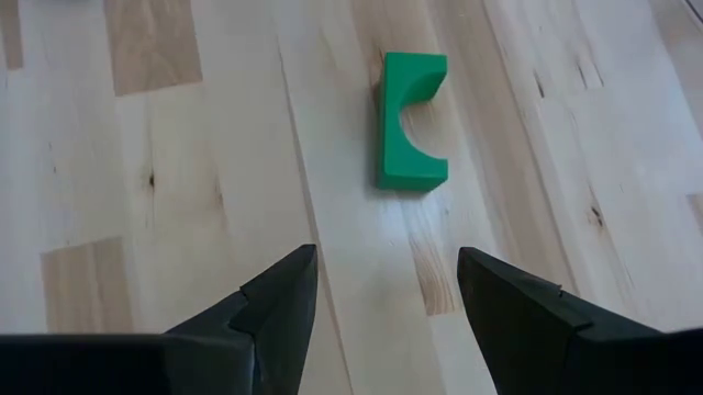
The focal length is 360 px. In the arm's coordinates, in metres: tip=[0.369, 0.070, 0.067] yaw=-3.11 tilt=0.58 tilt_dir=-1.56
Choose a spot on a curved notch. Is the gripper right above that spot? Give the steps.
Curved notch: pixel (412, 122)
Where the gripper would land: (378, 266)
Offset right in the image ≈ 0.019 m
Offset up in the image ≈ 0.075 m
Image right, in the arm's axes = (cos(yaw), sin(yaw)) = (cos(-3.11), sin(-3.11)) = (-1.000, -0.032)
Image up, in the arm's axes = (-sin(yaw), cos(yaw)) = (0.032, -1.000)
Move = offset right × image right + offset up × image up = 0.019 × (-1.000, -0.032) + 0.075 × (0.032, -1.000) = (-0.017, -0.076) m
Goal = tip + move = (0.369, 0.070) + (-0.017, -0.076) = (0.352, -0.006) m
Length of the move = √((-0.017)² + (-0.076)²) = 0.078 m
Lined up (within 0.02 m)? 0.078 ≥ 0.02, so no
